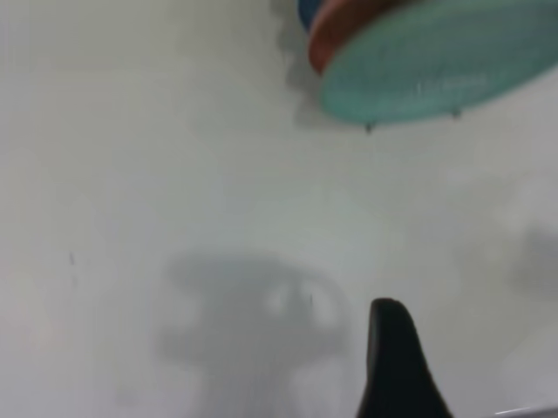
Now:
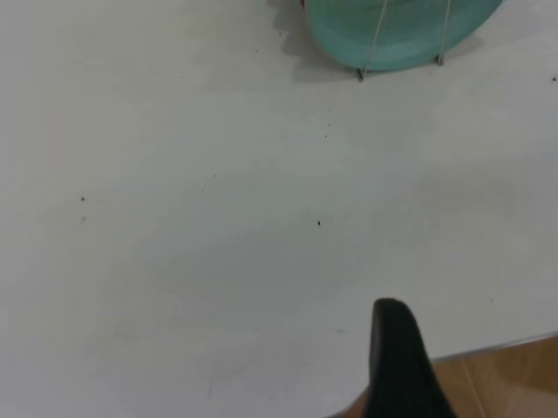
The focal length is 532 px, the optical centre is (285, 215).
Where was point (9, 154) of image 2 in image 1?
out of view
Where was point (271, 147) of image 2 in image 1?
[264, 212]
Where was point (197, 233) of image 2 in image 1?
[180, 312]
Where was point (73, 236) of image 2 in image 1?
[47, 308]
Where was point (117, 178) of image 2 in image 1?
[90, 240]
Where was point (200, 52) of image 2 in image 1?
[184, 74]
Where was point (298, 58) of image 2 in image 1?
[301, 91]
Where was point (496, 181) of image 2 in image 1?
[500, 268]
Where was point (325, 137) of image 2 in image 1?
[324, 202]
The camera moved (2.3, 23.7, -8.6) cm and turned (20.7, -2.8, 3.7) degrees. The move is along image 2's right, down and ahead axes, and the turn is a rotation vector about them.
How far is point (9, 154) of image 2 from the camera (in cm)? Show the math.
Match in image 1: out of view, so can't triangulate
Depth by eye ~ 54.3 cm
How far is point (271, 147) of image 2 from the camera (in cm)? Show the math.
Match in image 1: (264, 212)
Lens distortion: small
Corrected for the turn = (264, 212) rotated by (-20.7, 2.8, -3.7) degrees = (296, 413)
Shift in y = 413 - 147 = 266 px
Pixels from centre = 413 - 215 = 198 px
Depth = (focal length * move down - pixels from centre * move ahead) / shift = (532 * 23.7 - 198 * (-8.6)) / 266 = (12608.4 - (-1702.8)) / 266 = 14311.2 / 266 = 53.8 cm
